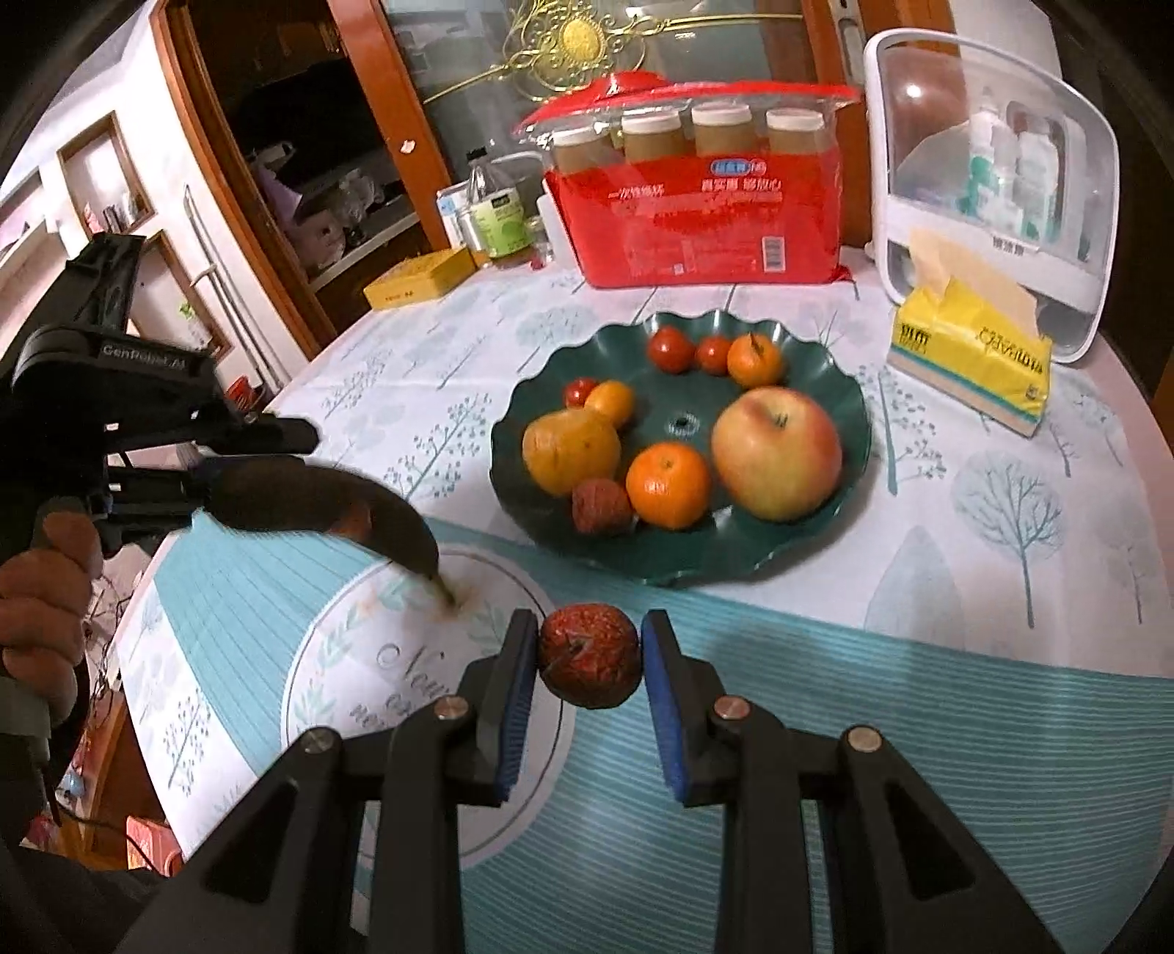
If a cloth were dragged sideways across the view toward the right, which would be the final one it met, the big red-yellow apple at pixel (776, 445) or the wrinkled dark red fruit at pixel (588, 647)?
A. the wrinkled dark red fruit
B. the big red-yellow apple
Answer: B
If the camera moved only as far as the orange at pixel (666, 481) is away, would it still fall short of the wrinkled dark red fruit at pixel (588, 647)?
A. no
B. yes
Answer: A
Suppose the wrinkled dark red fruit at pixel (588, 647) and the big red-yellow apple at pixel (776, 445) switched positions. On which side of the big red-yellow apple at pixel (776, 445) would the wrinkled dark red fruit at pixel (588, 647) then be, left or right?
A. left
B. right
Answer: B
Turn the image upside down: which of the big red-yellow apple at pixel (776, 445) or the wrinkled dark red fruit at pixel (588, 647) would now appear lower?
A. the big red-yellow apple
B. the wrinkled dark red fruit
Answer: A
